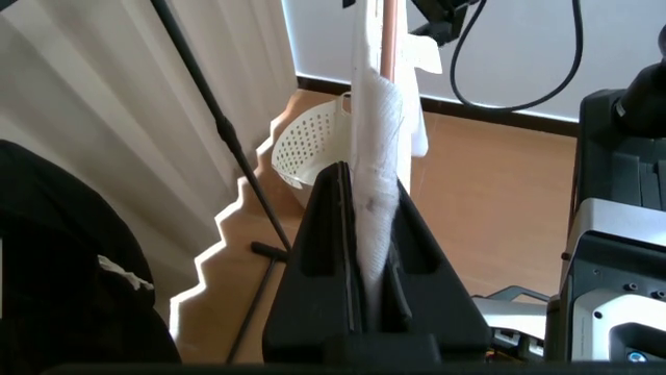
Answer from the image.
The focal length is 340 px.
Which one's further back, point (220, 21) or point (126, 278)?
Point (220, 21)

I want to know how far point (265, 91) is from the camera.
153.8 centimetres

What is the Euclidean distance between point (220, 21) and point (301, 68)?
68.9 centimetres

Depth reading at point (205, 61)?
108.8 centimetres

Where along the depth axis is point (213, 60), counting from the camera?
112.8 centimetres

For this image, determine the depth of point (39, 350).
34.6 centimetres

